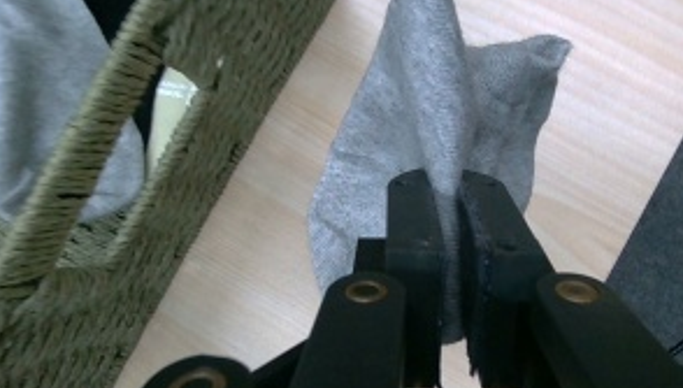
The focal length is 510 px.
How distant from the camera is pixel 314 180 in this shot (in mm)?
266

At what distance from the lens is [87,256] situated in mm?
282

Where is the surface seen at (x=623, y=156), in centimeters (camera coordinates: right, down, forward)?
(14.1, -1.9, 23.8)

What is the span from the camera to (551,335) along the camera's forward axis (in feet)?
0.21

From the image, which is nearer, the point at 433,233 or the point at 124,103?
the point at 433,233

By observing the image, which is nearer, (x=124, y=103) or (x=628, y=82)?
(x=124, y=103)

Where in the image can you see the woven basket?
(124,135)

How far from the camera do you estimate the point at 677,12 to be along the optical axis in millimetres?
236

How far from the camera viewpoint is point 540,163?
0.804ft

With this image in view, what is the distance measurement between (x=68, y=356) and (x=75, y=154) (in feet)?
0.36

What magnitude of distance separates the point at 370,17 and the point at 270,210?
0.11 m

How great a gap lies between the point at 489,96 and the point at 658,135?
146 millimetres

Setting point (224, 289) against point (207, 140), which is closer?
point (207, 140)

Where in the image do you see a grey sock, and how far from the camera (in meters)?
[433, 124], 0.110 meters

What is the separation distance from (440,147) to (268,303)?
18.2 cm

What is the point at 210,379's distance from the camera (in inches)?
2.37

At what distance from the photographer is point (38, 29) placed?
0.766ft

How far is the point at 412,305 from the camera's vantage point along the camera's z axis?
7.9cm

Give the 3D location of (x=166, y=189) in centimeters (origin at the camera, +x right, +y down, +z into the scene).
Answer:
(-7.0, -0.2, 21.4)
